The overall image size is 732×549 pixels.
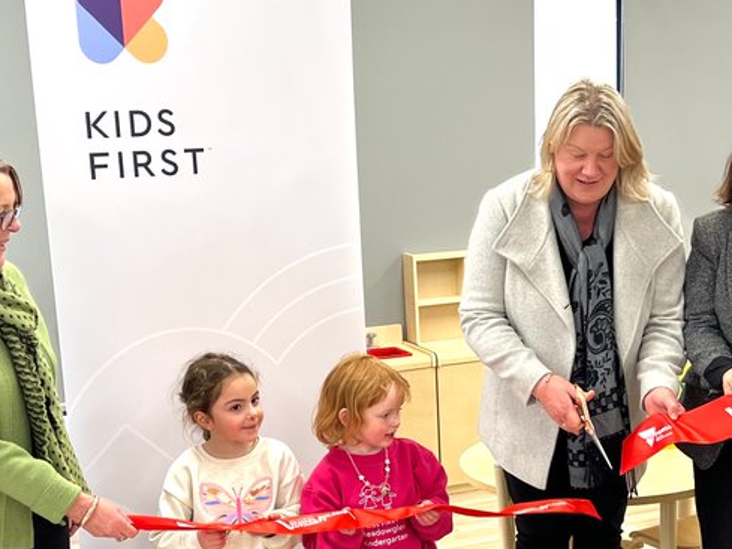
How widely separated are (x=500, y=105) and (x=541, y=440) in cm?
320

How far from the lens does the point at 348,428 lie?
9.41 ft

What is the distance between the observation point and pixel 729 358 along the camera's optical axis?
9.55 ft

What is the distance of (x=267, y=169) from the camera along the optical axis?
338cm

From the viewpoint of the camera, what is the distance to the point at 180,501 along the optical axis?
2.90 metres

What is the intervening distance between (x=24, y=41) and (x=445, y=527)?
3.18 metres

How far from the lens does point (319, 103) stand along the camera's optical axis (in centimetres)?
344

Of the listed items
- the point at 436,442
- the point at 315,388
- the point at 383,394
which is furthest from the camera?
the point at 436,442

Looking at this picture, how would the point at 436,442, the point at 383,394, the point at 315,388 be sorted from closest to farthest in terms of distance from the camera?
the point at 383,394
the point at 315,388
the point at 436,442

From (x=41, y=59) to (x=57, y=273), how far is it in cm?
51

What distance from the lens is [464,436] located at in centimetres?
568

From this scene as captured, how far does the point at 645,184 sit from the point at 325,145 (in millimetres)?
894

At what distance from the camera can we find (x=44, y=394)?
2.58 meters

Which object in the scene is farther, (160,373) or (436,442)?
(436,442)

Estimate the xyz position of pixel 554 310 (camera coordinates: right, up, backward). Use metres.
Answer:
(0.46, -0.09, -3.01)

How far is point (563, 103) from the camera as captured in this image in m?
2.98

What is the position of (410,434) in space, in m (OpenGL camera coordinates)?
(0.20, -0.72, -5.52)

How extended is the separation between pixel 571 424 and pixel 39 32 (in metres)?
1.56

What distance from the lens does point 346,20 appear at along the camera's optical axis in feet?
11.4

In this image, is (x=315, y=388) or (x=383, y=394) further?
(x=315, y=388)

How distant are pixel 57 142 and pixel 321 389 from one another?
92 cm

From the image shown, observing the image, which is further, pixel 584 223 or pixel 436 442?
pixel 436 442

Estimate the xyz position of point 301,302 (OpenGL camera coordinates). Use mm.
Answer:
(-176, -83, -3476)
